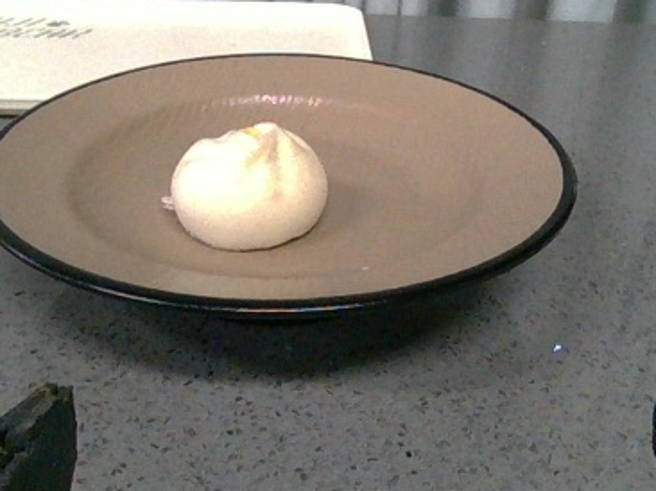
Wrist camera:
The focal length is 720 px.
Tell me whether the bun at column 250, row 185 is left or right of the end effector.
From the hand's current position, the bun at column 250, row 185 is to the left.

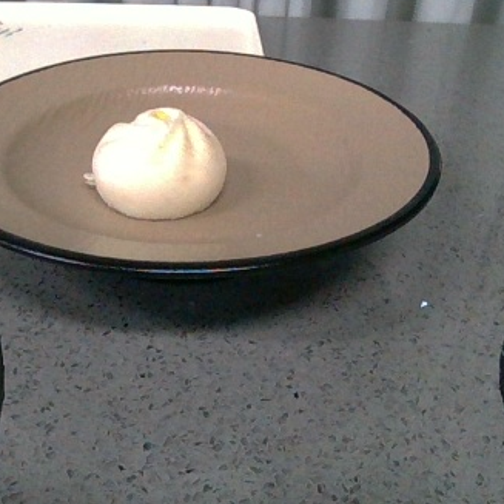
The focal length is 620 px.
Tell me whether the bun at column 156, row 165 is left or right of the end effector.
From the hand's current position, the bun at column 156, row 165 is to the left.

